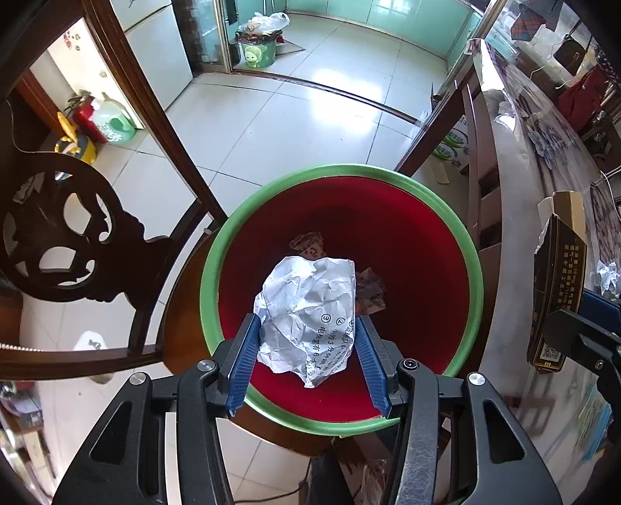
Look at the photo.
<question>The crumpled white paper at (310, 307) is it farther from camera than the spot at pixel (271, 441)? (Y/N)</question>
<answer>N.</answer>
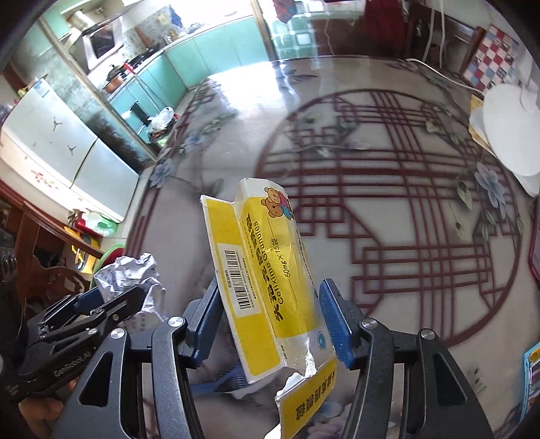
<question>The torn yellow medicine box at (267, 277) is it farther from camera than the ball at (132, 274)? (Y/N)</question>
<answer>N.</answer>
